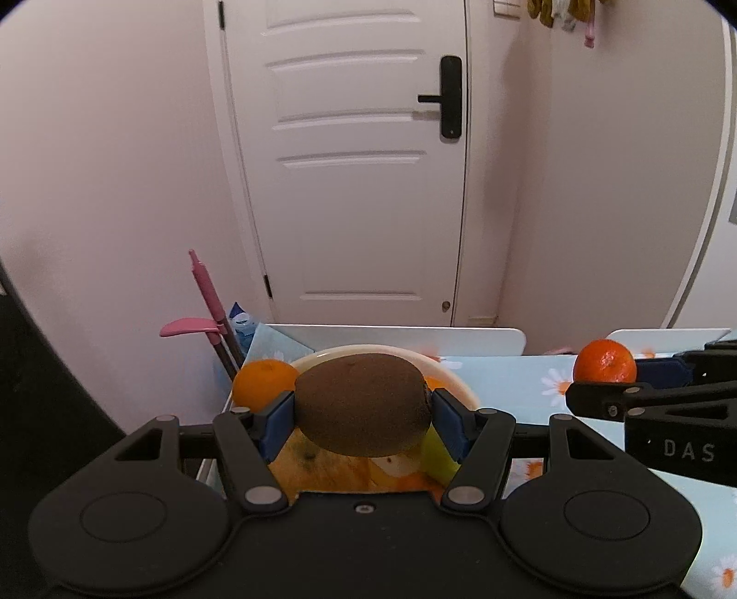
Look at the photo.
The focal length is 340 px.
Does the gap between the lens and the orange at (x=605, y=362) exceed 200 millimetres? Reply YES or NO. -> NO.
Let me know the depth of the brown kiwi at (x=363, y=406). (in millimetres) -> 129 millimetres.
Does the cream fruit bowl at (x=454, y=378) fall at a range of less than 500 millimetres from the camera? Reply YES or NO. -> YES.
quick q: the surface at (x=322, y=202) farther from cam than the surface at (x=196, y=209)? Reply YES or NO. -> YES.
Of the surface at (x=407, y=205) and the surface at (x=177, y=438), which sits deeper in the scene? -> The surface at (x=407, y=205).
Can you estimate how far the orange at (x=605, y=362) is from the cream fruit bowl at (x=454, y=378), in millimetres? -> 145 millimetres.
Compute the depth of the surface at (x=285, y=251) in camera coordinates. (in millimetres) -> 1260 millimetres.
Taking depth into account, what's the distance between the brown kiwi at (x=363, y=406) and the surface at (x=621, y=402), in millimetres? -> 110 millimetres.
